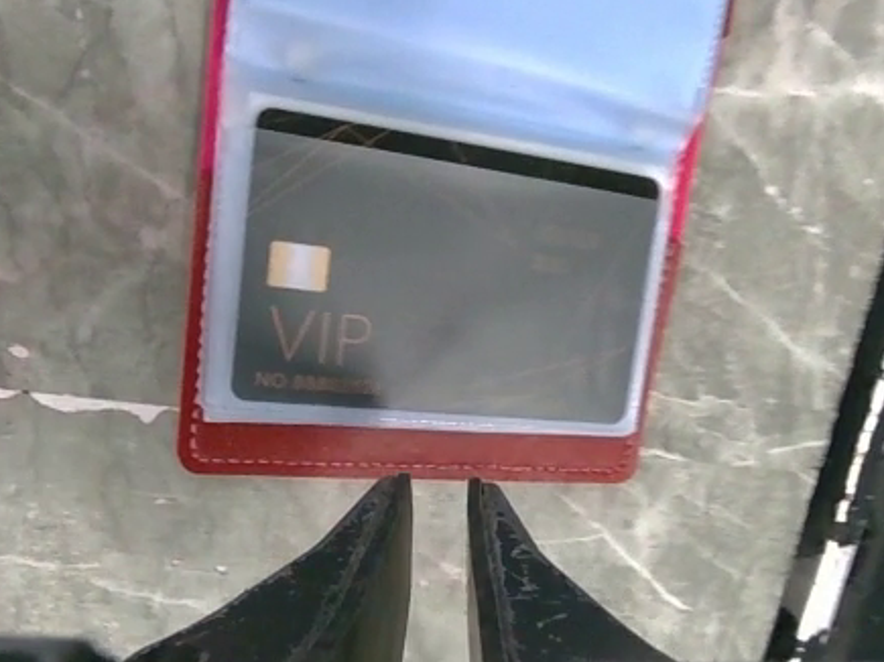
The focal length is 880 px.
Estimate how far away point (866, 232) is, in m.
0.220
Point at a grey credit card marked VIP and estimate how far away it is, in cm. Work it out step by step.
Pixel: (444, 256)
Endpoints: (244, 253), (642, 297)
Span in the image = √((642 - 244)² + (297 - 253)²) = 400 px
Actual span ≈ 8.4 cm
Distance = focal length × actual span / span in the image = 880 × 8.4 / 400 = 18.5 cm
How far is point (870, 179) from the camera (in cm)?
21.6
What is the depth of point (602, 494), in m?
0.214
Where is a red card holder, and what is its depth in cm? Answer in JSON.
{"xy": [222, 449], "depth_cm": 17.1}
